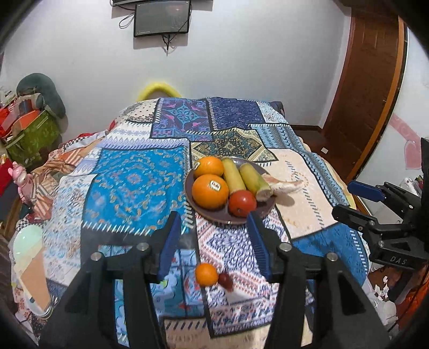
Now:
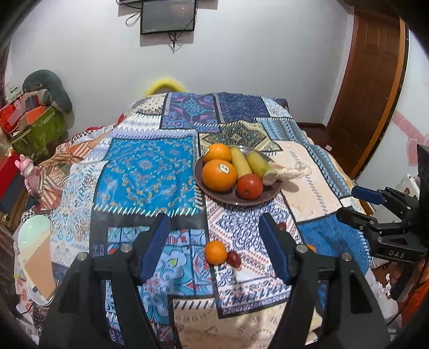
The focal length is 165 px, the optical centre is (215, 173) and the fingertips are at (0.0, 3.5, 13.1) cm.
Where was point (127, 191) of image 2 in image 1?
[115, 208]
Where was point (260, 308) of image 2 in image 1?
[252, 328]
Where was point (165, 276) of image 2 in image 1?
[156, 297]
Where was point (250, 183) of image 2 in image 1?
[242, 200]
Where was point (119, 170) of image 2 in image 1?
[108, 185]
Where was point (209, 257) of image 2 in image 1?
[199, 279]
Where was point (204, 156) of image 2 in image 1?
[194, 170]
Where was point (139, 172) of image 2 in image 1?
[127, 187]
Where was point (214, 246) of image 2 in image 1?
[204, 268]
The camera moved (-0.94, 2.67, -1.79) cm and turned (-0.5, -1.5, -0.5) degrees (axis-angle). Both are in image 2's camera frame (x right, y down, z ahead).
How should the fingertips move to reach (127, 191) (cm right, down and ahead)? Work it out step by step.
Match in image 1: (115, 208)
Lens distortion: too large to triangulate
Depth ≈ 28.7 cm
Right of the camera ≈ -17.0 cm
Down from the camera ≈ 3.5 cm
Offset = (right, down, depth) - fingertips = (-17.0, 3.5, 28.7) - (0.0, 3.5, 13.1) = (-17.0, 0.0, 15.6) cm
If I closed now, would that point be between the fingertips? no
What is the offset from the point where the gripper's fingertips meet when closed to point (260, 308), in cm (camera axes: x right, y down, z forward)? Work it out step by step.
Match in image 1: (252, 328)
Lens distortion: too large to triangulate
Depth ≈ 16.8 cm
Right of the camera ≈ 6.3 cm
Down from the camera ≈ 19.1 cm
Offset = (right, down, depth) - fingertips = (6.3, 19.1, 16.8) - (0.0, 3.5, 13.1) = (6.3, 15.6, 3.7) cm
If I closed now, would that point be between the fingertips? no
